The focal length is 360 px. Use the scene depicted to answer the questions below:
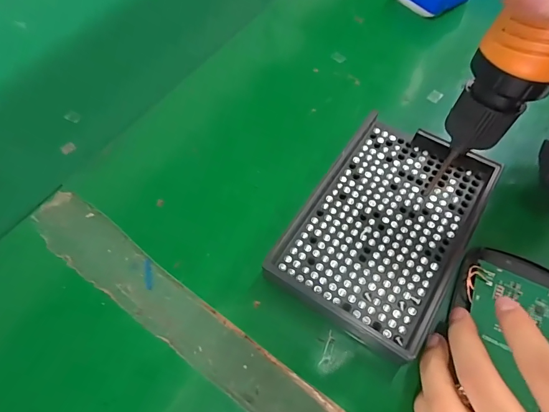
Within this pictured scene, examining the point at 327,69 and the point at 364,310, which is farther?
the point at 327,69

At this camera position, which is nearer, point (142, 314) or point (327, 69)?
point (142, 314)

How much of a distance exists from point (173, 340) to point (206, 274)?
42 millimetres

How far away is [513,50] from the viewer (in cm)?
13.7

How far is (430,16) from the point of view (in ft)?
1.09

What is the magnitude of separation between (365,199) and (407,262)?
0.152ft

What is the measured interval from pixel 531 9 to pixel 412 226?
124mm

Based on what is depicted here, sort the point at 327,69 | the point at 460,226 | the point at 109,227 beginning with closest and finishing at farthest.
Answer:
the point at 460,226
the point at 109,227
the point at 327,69

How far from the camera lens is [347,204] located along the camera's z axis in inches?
8.98

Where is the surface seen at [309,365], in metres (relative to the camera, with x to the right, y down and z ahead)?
(0.019, 0.088, 0.200)

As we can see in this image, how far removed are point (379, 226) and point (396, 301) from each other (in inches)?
1.78

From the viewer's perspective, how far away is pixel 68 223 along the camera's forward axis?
0.803 feet

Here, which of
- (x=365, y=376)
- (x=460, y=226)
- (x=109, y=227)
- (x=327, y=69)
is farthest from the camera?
(x=327, y=69)

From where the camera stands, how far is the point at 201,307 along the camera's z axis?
0.21 meters

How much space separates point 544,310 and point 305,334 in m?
0.13

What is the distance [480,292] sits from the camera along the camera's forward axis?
207 mm

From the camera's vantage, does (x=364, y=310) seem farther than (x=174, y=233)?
No

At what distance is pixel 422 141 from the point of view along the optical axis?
9.68 inches

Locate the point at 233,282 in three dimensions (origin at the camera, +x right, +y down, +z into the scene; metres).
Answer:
(-0.025, 0.047, 0.222)

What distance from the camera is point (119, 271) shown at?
0.23m

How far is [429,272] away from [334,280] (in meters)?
0.05

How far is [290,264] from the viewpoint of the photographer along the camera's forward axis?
8.30 inches

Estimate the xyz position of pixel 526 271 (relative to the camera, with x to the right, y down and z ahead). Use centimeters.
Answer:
(15.2, 3.9, 21.7)
